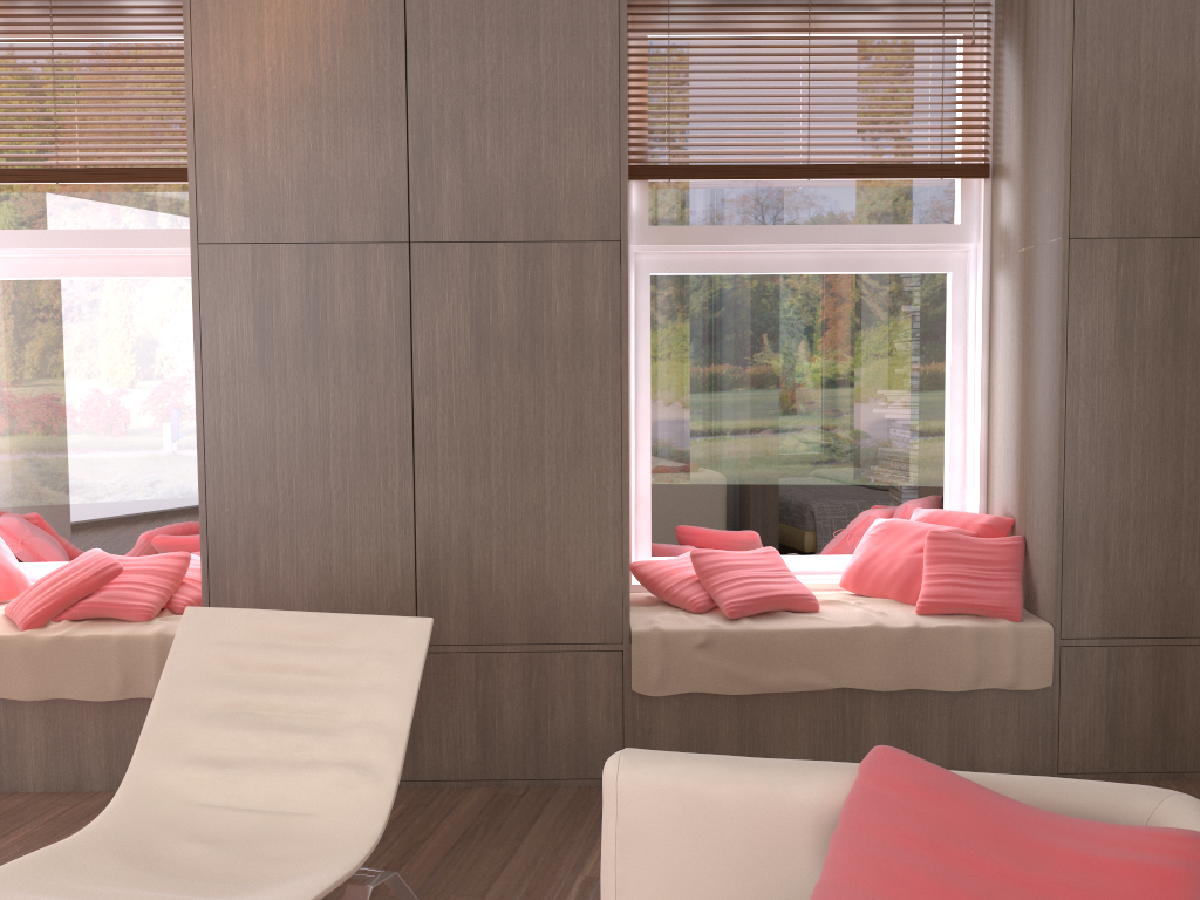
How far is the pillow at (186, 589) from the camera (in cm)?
389.3
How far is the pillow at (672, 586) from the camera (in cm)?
386.4
